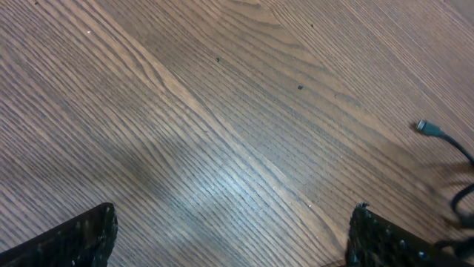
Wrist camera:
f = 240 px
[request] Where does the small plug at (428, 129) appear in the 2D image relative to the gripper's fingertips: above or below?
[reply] above
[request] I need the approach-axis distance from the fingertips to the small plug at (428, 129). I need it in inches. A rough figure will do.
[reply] 7 in
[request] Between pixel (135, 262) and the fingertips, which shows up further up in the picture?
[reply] the fingertips
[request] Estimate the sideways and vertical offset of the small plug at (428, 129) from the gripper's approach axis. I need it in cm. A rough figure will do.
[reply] 22 cm right, 4 cm down
